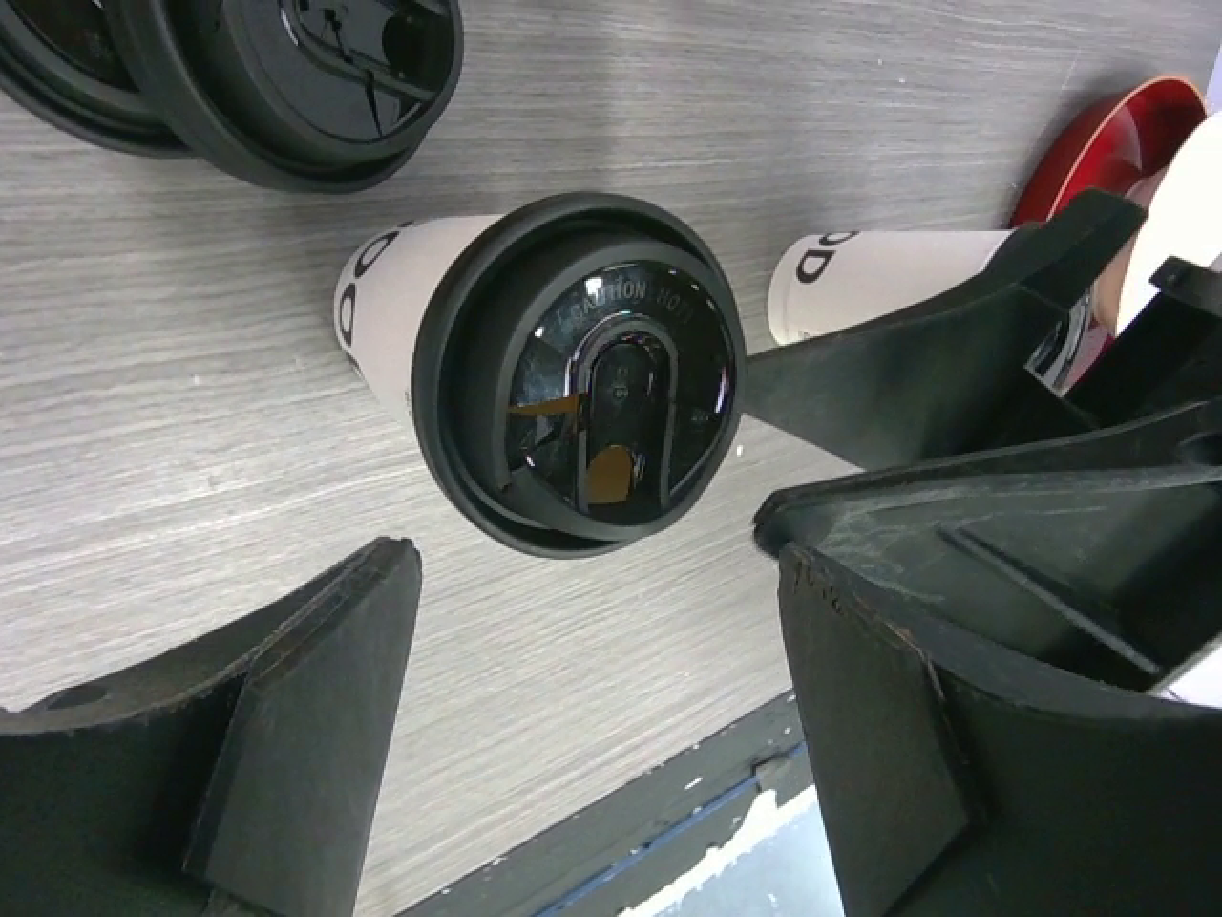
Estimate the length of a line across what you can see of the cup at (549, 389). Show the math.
Real size ~ 8.2 cm
Edge pixels: (517, 211), (579, 555)
Size in the image = sqrt((579 - 517)**2 + (555 - 211)**2) = 350 px
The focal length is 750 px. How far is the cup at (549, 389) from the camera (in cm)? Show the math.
Distance from the camera = focal length * real size / size in the image = 750 * 8.2 / 350 = 17.6 cm
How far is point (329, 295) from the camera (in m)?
0.247
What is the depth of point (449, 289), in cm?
15.5
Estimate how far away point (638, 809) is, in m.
0.446
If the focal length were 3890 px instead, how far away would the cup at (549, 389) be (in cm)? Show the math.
Distance from the camera = focal length * real size / size in the image = 3890 * 8.2 / 350 = 91.1 cm
